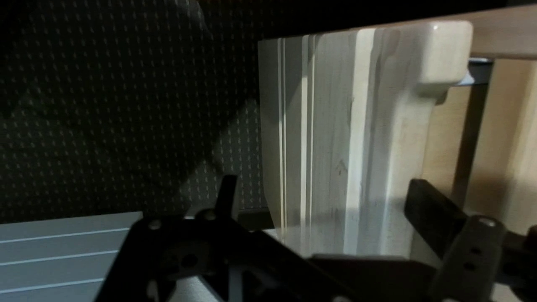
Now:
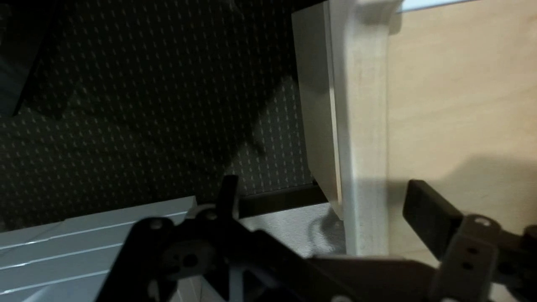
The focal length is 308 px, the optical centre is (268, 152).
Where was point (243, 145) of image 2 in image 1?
[202, 163]
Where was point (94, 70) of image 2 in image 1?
[51, 71]
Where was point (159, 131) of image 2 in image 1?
[114, 140]
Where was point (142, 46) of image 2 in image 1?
[106, 53]
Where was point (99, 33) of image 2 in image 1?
[61, 35]
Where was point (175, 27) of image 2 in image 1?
[142, 38]
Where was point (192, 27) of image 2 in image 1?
[160, 40]
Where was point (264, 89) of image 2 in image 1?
[227, 110]
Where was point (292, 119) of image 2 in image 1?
[253, 141]
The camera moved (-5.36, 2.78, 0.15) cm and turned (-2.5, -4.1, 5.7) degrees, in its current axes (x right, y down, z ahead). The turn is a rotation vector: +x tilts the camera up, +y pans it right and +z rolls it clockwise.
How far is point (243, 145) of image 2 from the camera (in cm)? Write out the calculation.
Same point in image 1: (202, 163)
Lens distortion: small
With the camera's turn undone = (202, 163) rotated by (2.5, 4.1, -5.7) degrees = (225, 155)
Shift in x = 225 - 243 = -18 px
Pixels from centre = 225 - 268 = -43 px
Depth = (focal length * move right - pixels from centre * move ahead) / shift = (308 * (-5.36) - (-43) * 0.15) / (-18) = (-1650.88 - (-6.45)) / (-18) = -1644.43 / (-18) = 91.4 cm
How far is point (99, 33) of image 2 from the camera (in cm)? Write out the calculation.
Same point in image 1: (61, 35)
Lens distortion: small
With the camera's turn undone = (61, 35) rotated by (2.5, 4.1, -5.7) degrees = (78, 45)
Shift in x = 78 - 99 = -21 px
Pixels from centre = 78 - 268 = -190 px
Depth = (focal length * move right - pixels from centre * move ahead) / shift = (308 * (-5.36) - (-190) * 0.15) / (-21) = (-1650.88 - (-28.5)) / (-21) = -1622.38 / (-21) = 77.3 cm
